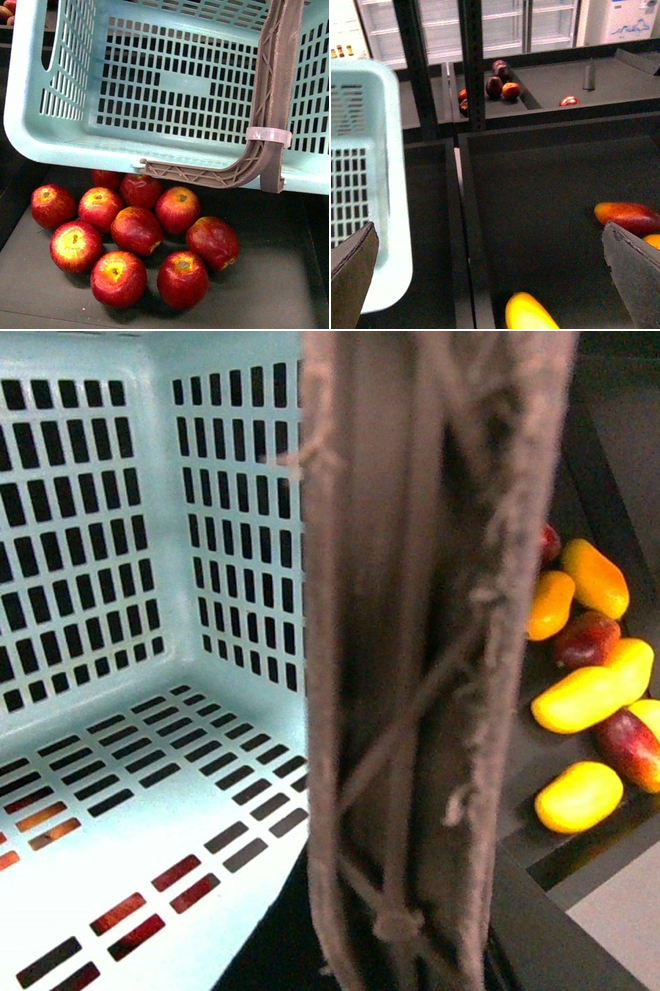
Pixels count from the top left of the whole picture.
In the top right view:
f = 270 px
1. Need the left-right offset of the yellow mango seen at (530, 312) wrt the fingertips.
Right 9.4 centimetres
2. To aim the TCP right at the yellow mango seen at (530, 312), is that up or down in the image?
Down
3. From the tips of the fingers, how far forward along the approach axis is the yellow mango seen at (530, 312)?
16.7 centimetres
